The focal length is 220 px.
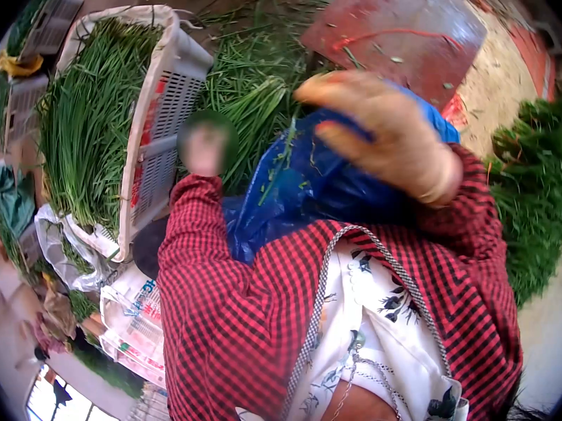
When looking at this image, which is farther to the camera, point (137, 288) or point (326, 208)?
point (137, 288)

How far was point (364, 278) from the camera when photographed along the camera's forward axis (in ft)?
0.65

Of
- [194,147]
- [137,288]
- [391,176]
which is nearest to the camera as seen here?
[391,176]

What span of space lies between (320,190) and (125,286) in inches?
33.08

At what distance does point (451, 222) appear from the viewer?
0.503 ft

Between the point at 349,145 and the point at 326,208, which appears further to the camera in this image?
the point at 326,208

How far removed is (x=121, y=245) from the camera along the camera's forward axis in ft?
1.51

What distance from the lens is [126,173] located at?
375 mm

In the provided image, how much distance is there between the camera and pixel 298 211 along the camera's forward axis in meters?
0.35

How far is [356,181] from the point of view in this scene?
1.008 ft

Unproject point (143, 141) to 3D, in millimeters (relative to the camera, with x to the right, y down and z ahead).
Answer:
(-314, -159, 401)

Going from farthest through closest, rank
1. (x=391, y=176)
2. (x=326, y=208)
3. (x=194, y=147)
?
(x=194, y=147) → (x=326, y=208) → (x=391, y=176)

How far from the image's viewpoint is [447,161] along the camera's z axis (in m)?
0.15

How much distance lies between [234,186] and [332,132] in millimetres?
542

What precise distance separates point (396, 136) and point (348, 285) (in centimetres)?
14.3

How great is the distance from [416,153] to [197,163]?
0.44m

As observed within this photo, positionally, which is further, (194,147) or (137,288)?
(137,288)

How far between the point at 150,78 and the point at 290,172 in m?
0.35

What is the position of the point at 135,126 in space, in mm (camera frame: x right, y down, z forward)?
(-293, -169, 336)

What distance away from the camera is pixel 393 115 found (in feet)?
0.44

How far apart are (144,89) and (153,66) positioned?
49 mm

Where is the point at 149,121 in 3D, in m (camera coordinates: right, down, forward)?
(-0.296, -0.200, 0.388)

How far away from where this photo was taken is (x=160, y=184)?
606mm
